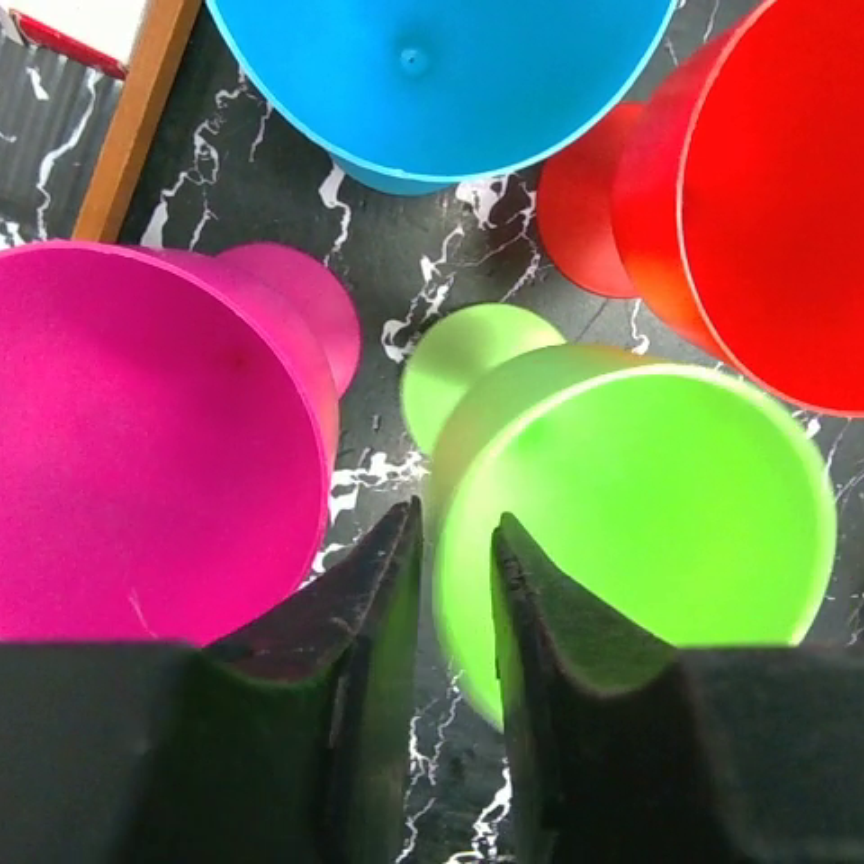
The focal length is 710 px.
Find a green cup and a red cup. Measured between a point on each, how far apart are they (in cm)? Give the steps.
Green cup: pixel (665, 481), depth ≈ 17.9 cm
Red cup: pixel (832, 197), depth ≈ 19.1 cm
Offset in the image plane ≈ 9.1 cm
Depth offset = 19.1 - 17.9 = 1.2 cm
Distance = sqrt(offset in the image plane^2 + depth offset^2) = sqrt(9.1^2 + 1.2^2) = 9.2 cm
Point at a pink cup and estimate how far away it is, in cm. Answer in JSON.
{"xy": [121, 413], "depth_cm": 18.3}
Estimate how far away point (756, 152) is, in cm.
20.8
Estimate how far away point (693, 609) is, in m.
0.168
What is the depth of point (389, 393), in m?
0.296
